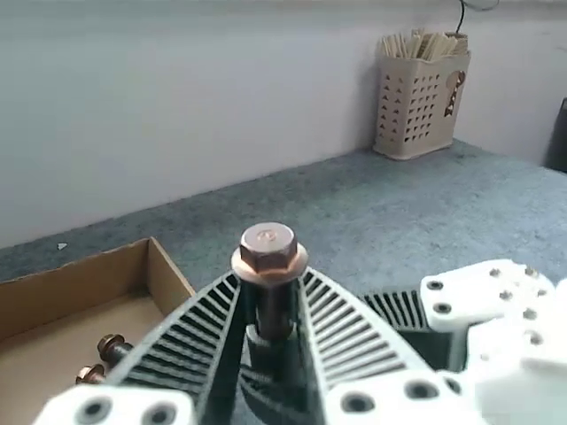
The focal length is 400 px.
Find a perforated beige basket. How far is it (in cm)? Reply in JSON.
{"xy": [416, 98], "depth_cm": 59.8}
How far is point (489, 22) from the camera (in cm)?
70.7
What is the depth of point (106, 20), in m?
0.397
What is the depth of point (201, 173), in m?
0.533
